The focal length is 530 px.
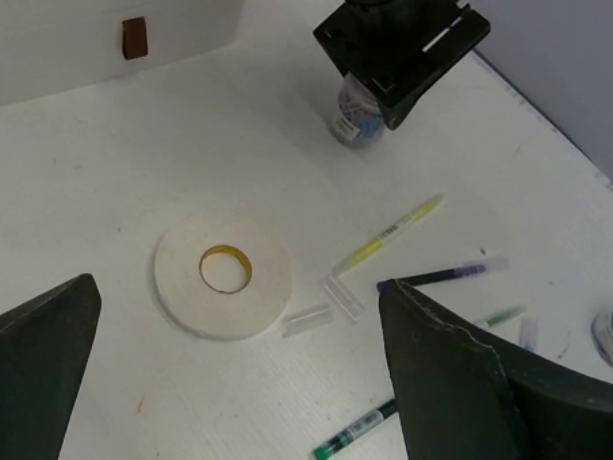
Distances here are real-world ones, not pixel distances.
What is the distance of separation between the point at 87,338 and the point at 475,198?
0.481 meters

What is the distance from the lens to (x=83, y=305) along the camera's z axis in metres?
0.132

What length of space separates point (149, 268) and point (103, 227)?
49 mm

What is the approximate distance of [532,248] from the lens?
0.546 metres

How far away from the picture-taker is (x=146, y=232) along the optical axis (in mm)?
413

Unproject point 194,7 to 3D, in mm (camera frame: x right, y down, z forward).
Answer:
(-102, -201, 472)

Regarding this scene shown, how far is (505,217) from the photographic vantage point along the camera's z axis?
55.6cm

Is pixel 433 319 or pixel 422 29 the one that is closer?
pixel 433 319

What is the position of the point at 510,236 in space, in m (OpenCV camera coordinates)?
(0.202, 0.006, 0.544)

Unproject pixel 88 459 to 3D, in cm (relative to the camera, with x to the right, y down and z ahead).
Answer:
(-13.7, 14.5, 32.1)

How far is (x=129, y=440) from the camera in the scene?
334mm

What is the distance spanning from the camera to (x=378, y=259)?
0.476 m

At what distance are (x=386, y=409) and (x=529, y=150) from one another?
37.2 cm

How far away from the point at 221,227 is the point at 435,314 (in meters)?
0.329

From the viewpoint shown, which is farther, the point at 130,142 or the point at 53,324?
the point at 130,142

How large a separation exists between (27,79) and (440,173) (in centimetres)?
39.8

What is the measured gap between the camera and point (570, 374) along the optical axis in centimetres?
8.8

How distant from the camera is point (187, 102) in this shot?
1.623 ft

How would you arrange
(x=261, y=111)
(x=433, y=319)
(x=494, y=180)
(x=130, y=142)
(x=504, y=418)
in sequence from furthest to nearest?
(x=494, y=180), (x=261, y=111), (x=130, y=142), (x=433, y=319), (x=504, y=418)

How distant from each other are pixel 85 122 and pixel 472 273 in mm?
372

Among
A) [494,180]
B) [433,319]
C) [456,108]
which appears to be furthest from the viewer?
[456,108]

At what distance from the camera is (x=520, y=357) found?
3.71 inches

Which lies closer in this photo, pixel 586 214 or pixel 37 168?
pixel 37 168
